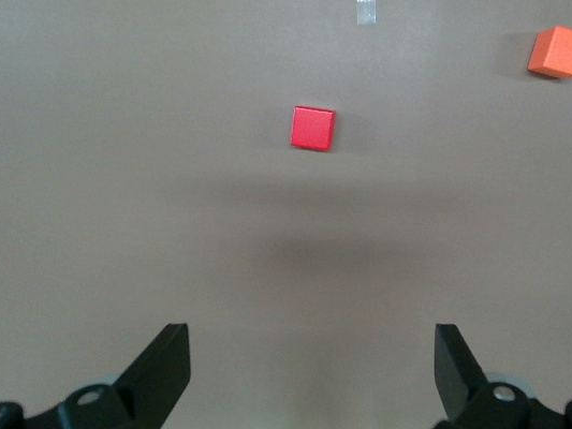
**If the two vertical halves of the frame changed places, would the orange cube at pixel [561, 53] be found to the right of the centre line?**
No.

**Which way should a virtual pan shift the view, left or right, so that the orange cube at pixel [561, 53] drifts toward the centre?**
Right.

